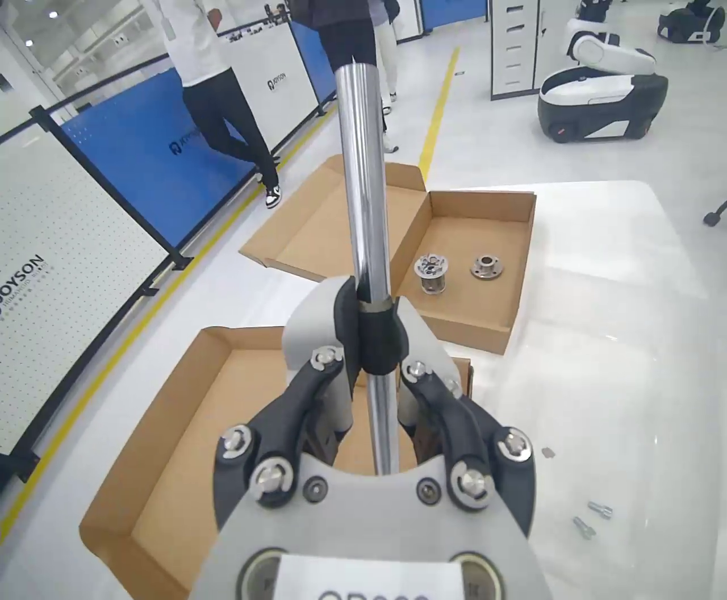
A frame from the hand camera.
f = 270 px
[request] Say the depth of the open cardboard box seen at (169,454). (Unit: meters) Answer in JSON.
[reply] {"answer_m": 0.415}
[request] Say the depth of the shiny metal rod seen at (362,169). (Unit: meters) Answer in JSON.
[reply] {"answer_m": 0.108}
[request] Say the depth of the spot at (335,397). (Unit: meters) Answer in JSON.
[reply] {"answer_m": 0.093}
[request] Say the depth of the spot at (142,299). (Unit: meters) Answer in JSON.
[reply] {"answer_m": 1.833}
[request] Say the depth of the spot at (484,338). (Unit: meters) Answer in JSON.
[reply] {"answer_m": 0.379}
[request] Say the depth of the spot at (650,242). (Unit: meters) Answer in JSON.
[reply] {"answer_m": 0.431}
